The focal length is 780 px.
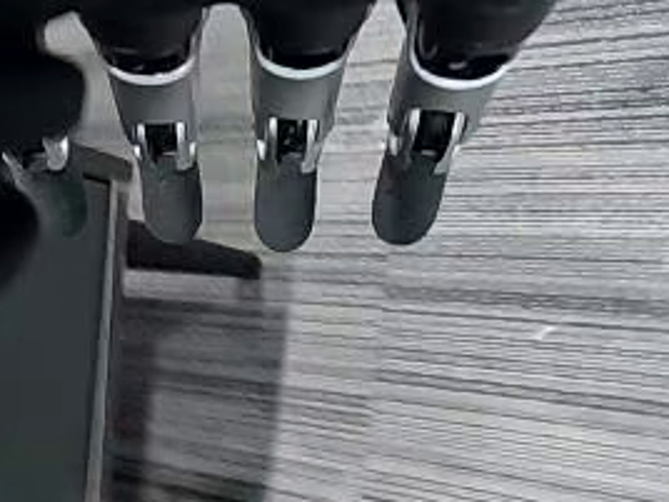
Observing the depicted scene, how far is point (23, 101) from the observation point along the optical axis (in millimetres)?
70

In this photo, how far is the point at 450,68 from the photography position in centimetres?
14.0

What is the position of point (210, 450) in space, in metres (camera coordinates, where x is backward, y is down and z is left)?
(-0.718, 0.186, 0.115)

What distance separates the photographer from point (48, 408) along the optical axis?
424 millimetres

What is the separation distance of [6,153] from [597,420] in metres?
0.574

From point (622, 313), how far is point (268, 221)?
1.525 ft

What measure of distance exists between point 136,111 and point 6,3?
0.099 m

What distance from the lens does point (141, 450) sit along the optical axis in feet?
2.464

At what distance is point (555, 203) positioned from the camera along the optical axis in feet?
2.029

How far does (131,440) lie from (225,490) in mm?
121

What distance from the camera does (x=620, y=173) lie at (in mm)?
603

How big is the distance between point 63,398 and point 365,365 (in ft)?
0.960

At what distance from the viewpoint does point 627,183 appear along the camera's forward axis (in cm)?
60.0

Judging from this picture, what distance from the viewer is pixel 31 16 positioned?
0.067 meters

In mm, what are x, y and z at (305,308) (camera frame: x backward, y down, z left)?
(-693, 50, 25)

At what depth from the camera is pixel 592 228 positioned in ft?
1.983

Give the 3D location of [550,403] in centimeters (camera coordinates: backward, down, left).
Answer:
(-59.9, 11.4, -15.8)

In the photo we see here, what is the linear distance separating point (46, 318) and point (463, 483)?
0.358 meters
